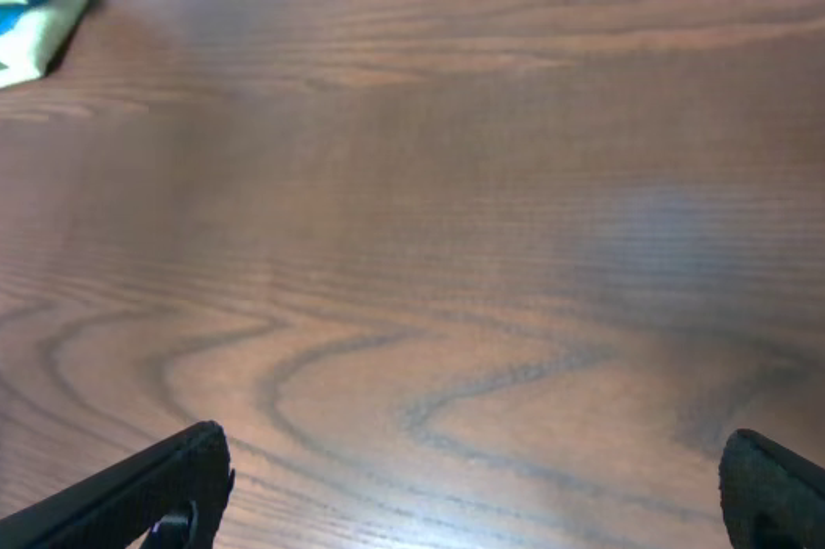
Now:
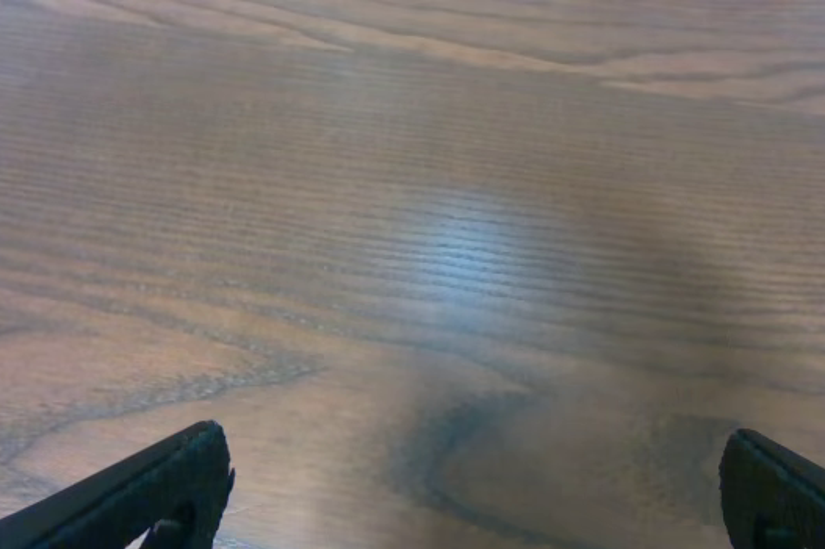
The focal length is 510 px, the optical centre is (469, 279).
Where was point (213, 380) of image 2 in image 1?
[533, 367]
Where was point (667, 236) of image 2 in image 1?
out of view
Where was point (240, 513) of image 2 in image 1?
[575, 462]
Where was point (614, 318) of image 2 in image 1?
out of view
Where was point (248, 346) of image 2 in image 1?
[552, 339]
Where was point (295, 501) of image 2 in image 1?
[611, 454]
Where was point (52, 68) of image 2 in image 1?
[362, 135]
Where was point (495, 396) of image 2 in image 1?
[766, 370]
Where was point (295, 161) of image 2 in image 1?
[555, 180]
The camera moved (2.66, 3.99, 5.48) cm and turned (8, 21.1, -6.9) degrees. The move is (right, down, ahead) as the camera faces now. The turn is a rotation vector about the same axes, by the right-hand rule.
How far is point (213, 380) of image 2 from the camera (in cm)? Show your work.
In image 1: (533, 367)
Lens distortion: small
Without the rotation = (533, 367) rotated by (-8, -21.1, 6.9) degrees = (325, 442)
Disparity in x = 325 - 213 = 112 px
Pixels from centre = 325 - 469 = -144 px
Depth = (focal length × move right - pixels from centre × move ahead) / disparity = (510 × 2.66 - (-144) × 5.48) / 112 = (1356.6 - (-789.12)) / 112 = 2145.72 / 112 = 19.2 cm
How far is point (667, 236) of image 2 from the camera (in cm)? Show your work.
In image 1: out of view, so can't triangulate
Depth by eye ≈ 23.2 cm
